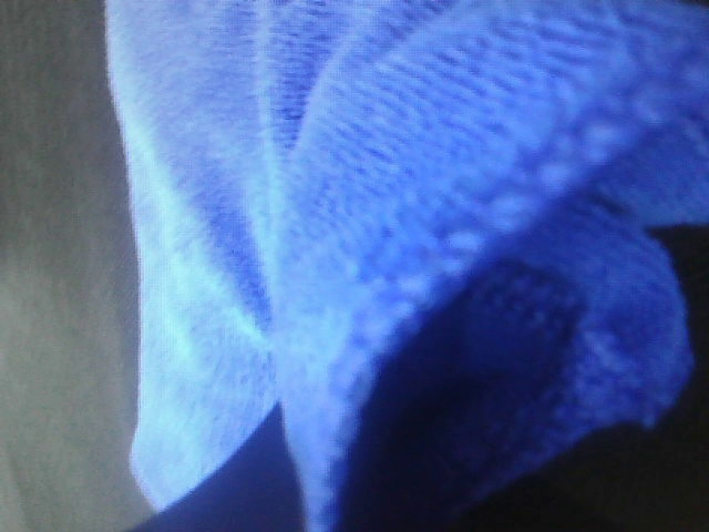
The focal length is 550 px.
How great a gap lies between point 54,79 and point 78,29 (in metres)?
0.025

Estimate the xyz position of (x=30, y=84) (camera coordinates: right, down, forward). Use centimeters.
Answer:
(-11.5, -5.8, 19.9)

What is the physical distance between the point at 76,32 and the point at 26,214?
90mm

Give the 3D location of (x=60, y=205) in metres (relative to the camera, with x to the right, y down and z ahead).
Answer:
(-0.108, -0.015, 0.206)

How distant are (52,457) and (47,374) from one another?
47mm

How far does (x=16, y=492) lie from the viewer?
0.324 metres

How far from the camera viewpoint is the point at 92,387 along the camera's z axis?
0.223m

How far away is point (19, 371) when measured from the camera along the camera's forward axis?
27.4 centimetres

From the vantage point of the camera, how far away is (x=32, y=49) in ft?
0.630

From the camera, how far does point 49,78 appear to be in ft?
0.620

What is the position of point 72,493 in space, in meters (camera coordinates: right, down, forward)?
(-0.133, 0.116, 0.263)

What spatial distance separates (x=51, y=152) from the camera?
20.0 cm

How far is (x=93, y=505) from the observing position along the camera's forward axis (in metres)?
0.249

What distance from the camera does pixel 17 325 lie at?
26.2cm

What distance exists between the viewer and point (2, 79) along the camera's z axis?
212mm

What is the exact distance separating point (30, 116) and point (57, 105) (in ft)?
0.075
